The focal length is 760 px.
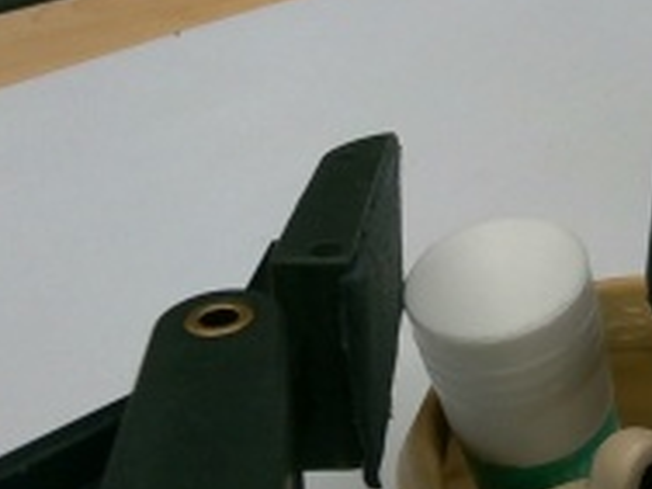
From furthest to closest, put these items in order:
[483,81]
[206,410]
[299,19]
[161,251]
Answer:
1. [299,19]
2. [483,81]
3. [161,251]
4. [206,410]

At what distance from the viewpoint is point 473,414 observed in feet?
0.328

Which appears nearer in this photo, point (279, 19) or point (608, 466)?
point (608, 466)

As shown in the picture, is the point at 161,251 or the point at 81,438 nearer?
the point at 81,438

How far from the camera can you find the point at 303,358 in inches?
3.26

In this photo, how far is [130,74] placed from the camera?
1.091 feet

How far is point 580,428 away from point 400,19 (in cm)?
29.4

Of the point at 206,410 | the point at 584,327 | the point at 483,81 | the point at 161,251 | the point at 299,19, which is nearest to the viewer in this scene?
the point at 206,410

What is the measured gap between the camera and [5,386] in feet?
0.734

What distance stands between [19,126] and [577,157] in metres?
0.212

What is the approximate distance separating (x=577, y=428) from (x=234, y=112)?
235 millimetres

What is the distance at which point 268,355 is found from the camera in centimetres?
7.2

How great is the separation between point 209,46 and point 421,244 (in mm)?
153

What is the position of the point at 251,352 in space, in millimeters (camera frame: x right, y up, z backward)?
(-7, -10, -73)

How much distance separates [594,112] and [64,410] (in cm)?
22.2

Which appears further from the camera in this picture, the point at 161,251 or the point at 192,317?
the point at 161,251

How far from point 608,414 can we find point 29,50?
351 millimetres

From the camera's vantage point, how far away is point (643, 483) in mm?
78

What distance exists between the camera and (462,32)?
351 millimetres

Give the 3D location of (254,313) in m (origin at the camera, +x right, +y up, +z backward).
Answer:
(-0.007, -0.007, -0.079)

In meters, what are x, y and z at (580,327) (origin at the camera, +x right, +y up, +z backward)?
(0.033, -0.011, -0.094)

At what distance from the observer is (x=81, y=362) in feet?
0.748

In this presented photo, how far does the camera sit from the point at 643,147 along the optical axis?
0.283m
